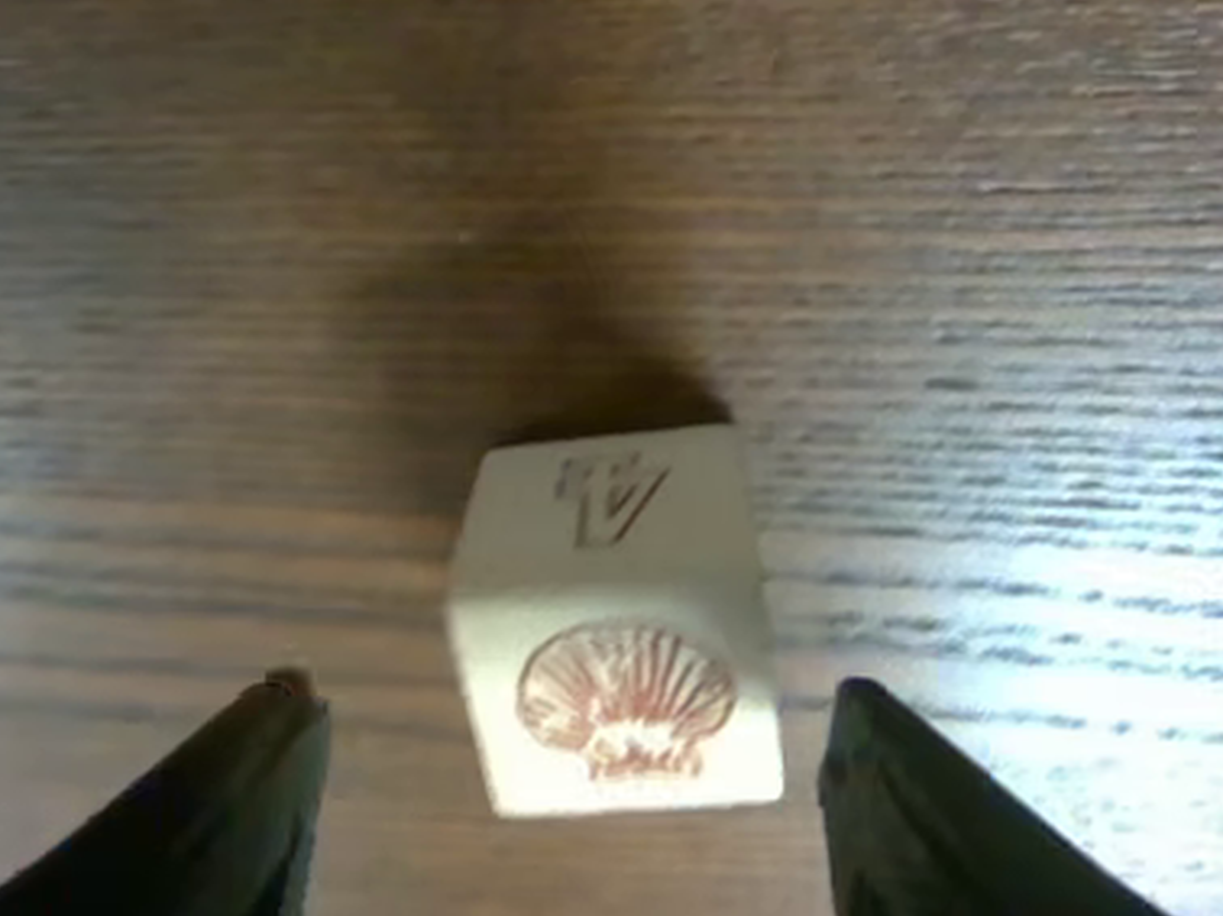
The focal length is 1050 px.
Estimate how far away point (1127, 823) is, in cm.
14.2
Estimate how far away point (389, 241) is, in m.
0.118
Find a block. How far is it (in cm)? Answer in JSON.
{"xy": [609, 619], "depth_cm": 9.8}
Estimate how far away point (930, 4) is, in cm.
10.4
